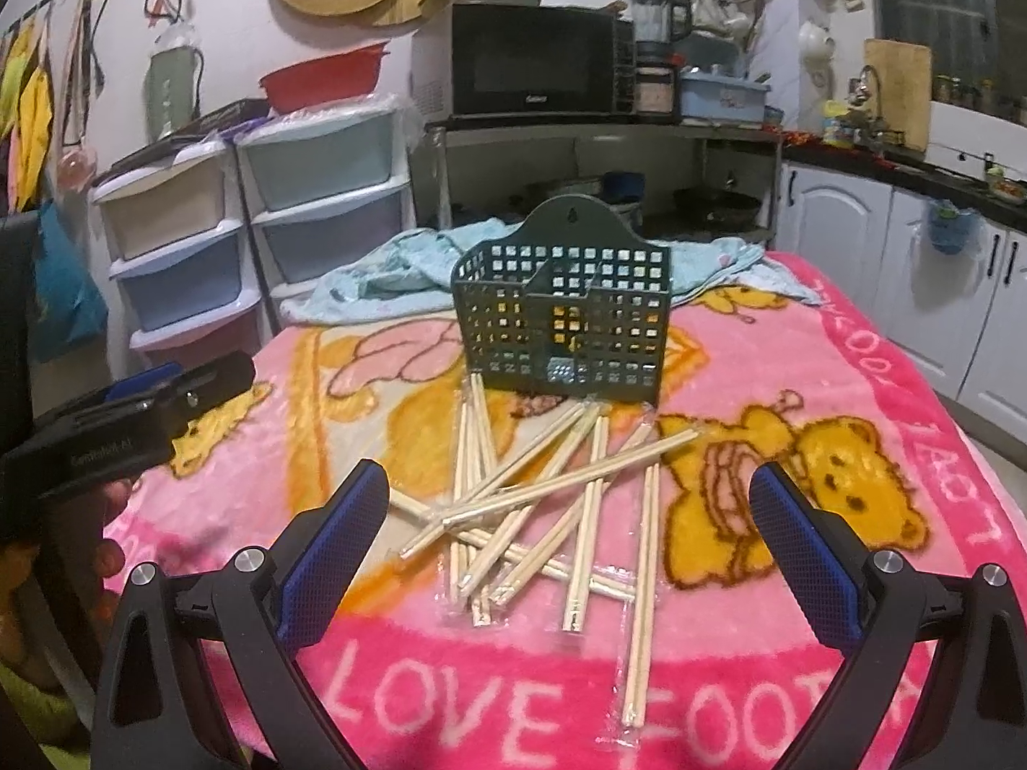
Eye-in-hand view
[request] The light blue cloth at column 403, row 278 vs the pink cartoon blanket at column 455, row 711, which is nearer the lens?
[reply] pink cartoon blanket
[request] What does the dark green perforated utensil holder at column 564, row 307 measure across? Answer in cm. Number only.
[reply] 17.3
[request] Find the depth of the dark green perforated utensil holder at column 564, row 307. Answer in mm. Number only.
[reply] 356
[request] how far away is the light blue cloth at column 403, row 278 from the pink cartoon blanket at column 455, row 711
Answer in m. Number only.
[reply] 0.525
